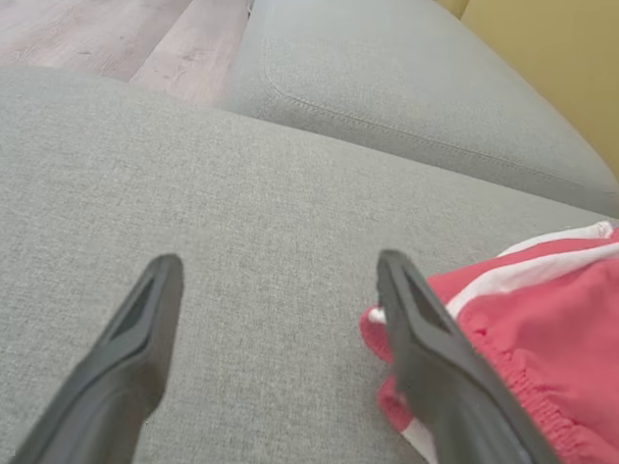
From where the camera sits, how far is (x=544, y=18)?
3.638ft

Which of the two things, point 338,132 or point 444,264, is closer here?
point 444,264

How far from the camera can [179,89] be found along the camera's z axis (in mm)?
1314

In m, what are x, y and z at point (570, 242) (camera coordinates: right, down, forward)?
(0.164, 0.006, 0.323)

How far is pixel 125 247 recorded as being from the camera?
0.809 ft

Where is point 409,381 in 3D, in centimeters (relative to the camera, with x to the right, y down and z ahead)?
(1.7, 2.5, 8.6)

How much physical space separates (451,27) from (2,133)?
3.600 ft

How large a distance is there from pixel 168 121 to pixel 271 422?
0.849ft

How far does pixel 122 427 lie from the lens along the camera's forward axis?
2.78 inches

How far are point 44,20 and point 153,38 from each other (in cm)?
31.9

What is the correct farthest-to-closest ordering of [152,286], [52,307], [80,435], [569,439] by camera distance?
[52,307] → [569,439] → [152,286] → [80,435]

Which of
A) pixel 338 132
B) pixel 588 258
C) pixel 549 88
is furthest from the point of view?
pixel 549 88

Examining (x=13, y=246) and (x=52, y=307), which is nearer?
(x=52, y=307)

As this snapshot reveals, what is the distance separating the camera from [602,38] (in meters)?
0.909

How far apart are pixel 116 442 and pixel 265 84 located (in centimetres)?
60.0

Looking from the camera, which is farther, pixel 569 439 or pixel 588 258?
pixel 588 258

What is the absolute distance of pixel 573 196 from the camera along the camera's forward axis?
681 millimetres

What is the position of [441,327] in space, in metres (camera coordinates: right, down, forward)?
(0.022, 0.016, 0.085)

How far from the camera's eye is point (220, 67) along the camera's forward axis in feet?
5.010

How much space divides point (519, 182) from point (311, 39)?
35.3 cm

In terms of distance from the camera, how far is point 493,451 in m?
0.065

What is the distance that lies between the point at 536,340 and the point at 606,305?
102 mm

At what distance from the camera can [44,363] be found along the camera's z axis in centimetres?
18.7
